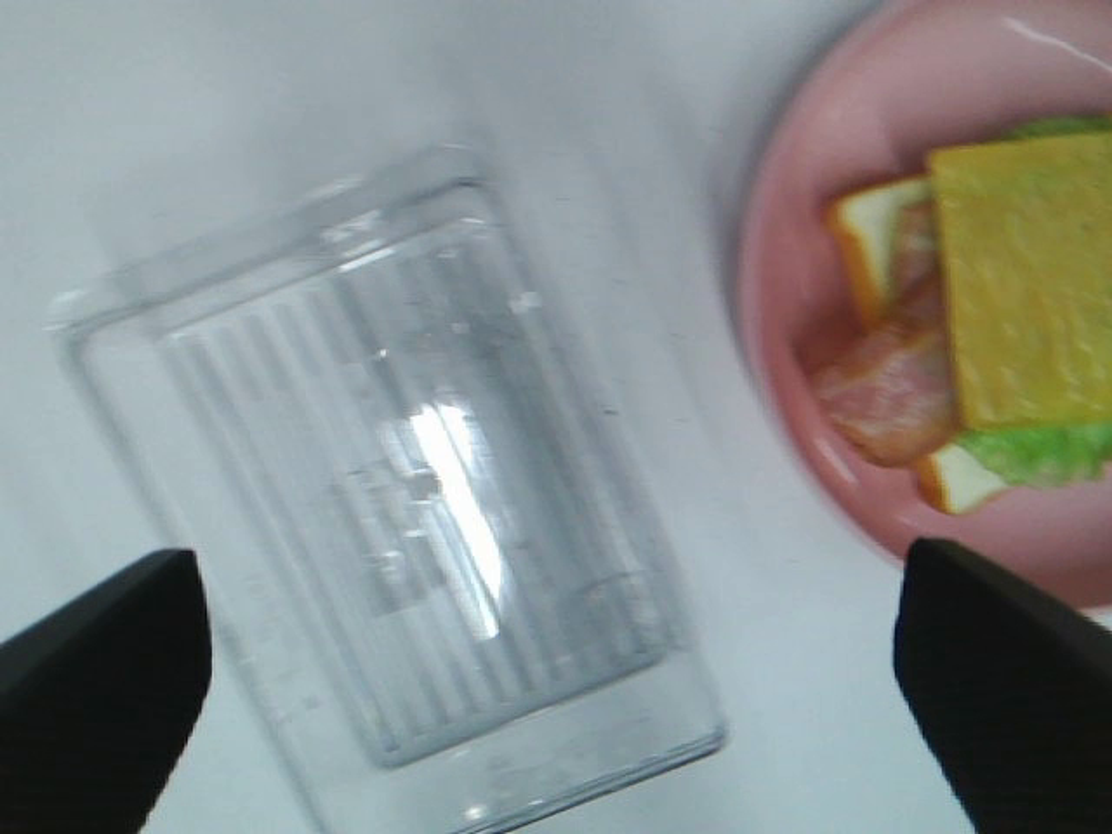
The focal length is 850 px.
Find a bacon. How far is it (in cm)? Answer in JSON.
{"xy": [886, 391], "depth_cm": 27.4}
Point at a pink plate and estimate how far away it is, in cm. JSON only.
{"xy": [932, 73], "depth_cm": 28.8}
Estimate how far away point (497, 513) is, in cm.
30.5
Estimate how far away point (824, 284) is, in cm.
29.8
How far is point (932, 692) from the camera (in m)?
0.113
